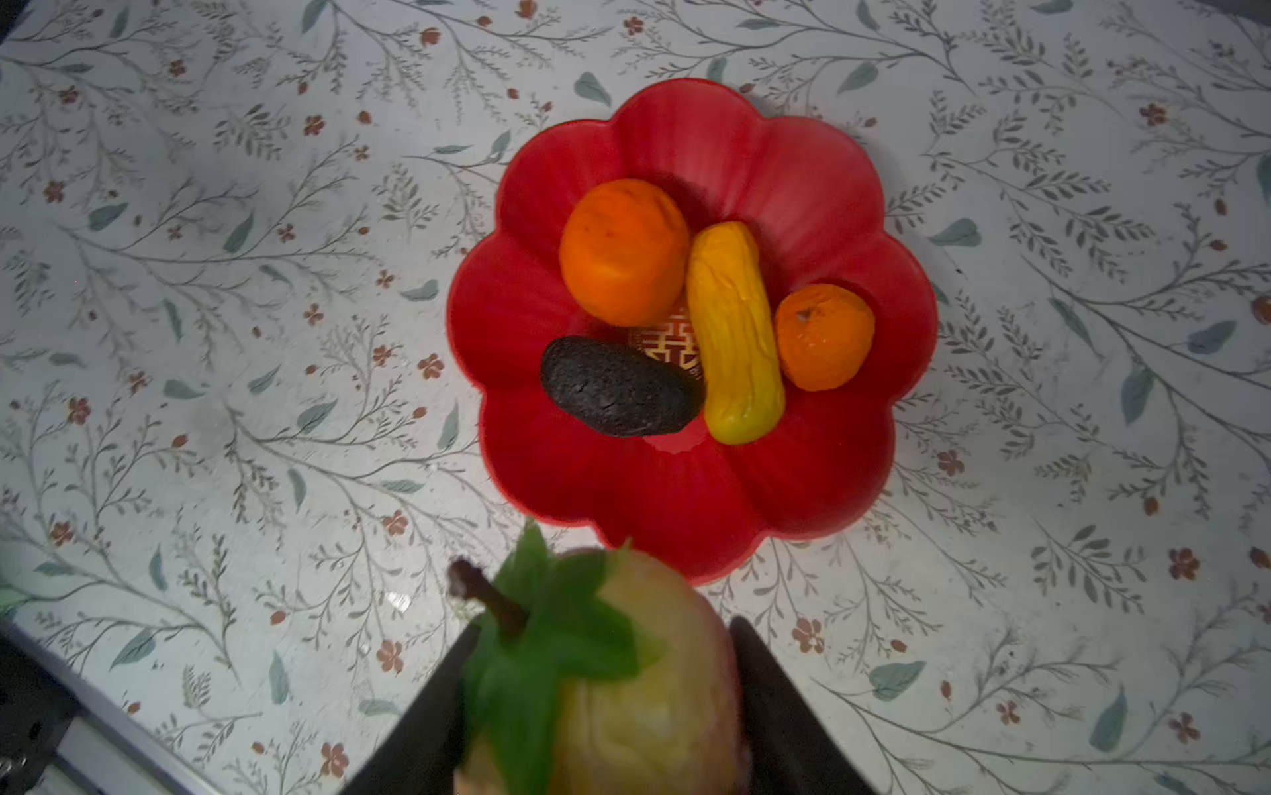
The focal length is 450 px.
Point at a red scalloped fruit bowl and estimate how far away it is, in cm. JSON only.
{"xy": [688, 138], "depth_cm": 26.3}
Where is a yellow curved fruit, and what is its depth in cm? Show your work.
Pixel: (733, 330)
Endpoints: (717, 224), (750, 442)
Apparent size = √((750 − 717)² + (442 − 224)²) = 220 px
True size ≈ 11.3 cm
Depth = focal length × true size / apparent size = 450 × 11.3 / 220 = 23.1 cm
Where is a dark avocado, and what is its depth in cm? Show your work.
Pixel: (618, 396)
Endpoints: (542, 358), (690, 422)
Apparent size = √((690 − 542)² + (422 − 358)²) = 161 px
True size ≈ 8.8 cm
Depth = focal length × true size / apparent size = 450 × 8.8 / 161 = 24.6 cm
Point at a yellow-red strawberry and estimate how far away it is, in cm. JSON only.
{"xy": [654, 688], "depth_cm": 6.6}
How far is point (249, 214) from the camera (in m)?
0.322
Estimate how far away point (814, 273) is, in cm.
26.5
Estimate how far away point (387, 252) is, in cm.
31.0
